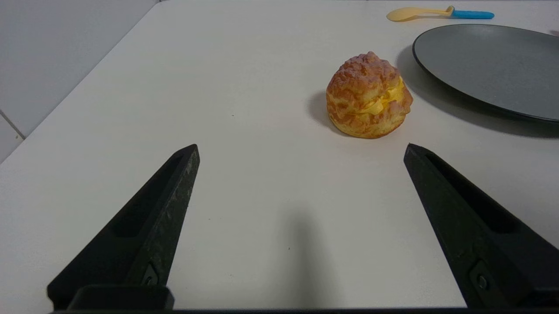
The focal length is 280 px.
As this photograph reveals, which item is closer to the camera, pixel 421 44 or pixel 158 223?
pixel 158 223

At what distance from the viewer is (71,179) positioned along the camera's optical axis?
27.9 cm

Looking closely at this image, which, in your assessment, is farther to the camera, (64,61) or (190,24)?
(190,24)

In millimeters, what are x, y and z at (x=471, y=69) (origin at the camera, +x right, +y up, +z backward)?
(274, 120, -393)

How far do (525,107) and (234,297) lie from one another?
0.382 m

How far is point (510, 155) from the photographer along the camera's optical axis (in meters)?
0.287

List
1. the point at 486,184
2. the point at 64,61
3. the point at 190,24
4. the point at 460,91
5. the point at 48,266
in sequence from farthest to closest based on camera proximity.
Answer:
1. the point at 190,24
2. the point at 64,61
3. the point at 460,91
4. the point at 486,184
5. the point at 48,266

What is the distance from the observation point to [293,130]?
32.2 centimetres

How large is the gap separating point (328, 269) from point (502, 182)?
19.2 centimetres

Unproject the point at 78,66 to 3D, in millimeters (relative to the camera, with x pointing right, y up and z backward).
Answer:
(-287, 129, -404)

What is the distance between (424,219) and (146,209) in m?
0.227

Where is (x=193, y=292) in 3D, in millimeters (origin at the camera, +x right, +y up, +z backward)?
(-60, -100, -204)

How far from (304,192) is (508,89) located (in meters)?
0.314

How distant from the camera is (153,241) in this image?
88 millimetres

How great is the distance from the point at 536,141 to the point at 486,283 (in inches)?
12.21

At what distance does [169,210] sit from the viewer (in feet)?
0.333

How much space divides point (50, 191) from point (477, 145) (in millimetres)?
437

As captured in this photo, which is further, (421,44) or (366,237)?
(421,44)

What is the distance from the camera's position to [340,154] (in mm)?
296

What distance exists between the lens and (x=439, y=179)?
11.0 cm

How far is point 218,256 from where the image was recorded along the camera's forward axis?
0.727ft

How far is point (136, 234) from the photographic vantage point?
8.6cm

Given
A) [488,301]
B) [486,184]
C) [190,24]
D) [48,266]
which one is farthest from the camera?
[190,24]
